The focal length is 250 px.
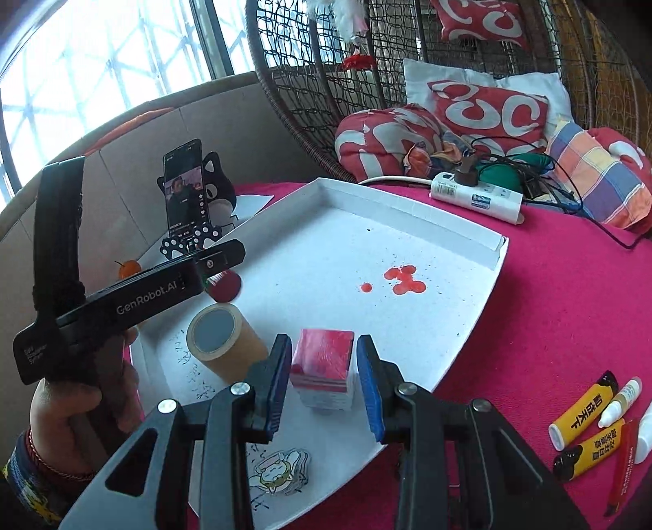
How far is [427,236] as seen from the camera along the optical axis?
248mm

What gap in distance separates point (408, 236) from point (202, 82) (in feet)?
2.591

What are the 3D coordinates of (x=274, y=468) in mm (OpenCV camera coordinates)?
(-30, 119, 120)

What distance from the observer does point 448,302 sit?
194mm

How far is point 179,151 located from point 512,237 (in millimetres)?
476

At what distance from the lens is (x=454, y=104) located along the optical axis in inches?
19.78

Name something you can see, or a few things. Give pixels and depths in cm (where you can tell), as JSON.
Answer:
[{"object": "pink cloth", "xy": [550, 310]}, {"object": "red-topped block", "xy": [324, 373], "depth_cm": 12.3}]

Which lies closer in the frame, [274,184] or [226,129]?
[274,184]

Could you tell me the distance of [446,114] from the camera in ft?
1.703

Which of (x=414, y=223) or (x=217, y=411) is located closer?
(x=217, y=411)

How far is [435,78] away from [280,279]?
2.590ft

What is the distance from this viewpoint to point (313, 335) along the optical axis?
140mm

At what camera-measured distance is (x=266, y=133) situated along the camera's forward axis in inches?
23.96

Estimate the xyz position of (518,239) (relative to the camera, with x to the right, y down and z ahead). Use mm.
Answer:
(223, -41, 221)

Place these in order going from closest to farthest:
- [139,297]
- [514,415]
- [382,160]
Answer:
[139,297], [514,415], [382,160]

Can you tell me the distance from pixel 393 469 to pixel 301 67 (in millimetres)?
701

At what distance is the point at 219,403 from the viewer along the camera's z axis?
0.227 feet

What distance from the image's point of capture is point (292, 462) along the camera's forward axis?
12.1 cm
